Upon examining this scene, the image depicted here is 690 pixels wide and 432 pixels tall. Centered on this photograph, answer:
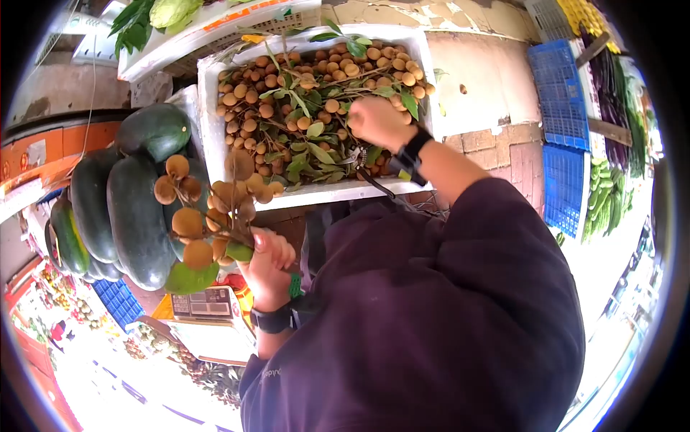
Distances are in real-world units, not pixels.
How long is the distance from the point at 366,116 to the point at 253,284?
0.269 m

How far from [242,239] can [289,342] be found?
0.387ft

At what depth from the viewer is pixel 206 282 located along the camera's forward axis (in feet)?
0.537

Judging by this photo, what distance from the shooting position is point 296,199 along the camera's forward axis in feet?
1.449

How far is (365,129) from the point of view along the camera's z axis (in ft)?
1.013

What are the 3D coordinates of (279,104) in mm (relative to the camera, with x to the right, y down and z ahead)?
(-117, -250, 450)

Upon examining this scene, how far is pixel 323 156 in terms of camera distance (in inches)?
18.05

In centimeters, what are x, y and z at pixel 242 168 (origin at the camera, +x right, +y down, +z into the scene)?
(-7.6, -3.9, 17.6)

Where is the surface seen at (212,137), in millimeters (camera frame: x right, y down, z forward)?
(-261, -169, 416)

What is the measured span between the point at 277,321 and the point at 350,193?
0.954ft

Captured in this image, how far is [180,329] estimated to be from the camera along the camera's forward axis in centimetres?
56.0

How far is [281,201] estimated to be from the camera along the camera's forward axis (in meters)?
0.444

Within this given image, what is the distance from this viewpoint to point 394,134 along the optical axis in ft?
0.925

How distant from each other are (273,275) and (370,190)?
0.952 feet

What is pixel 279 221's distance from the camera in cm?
103.7

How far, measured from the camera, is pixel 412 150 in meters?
0.266

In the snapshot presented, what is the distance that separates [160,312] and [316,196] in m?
1.363
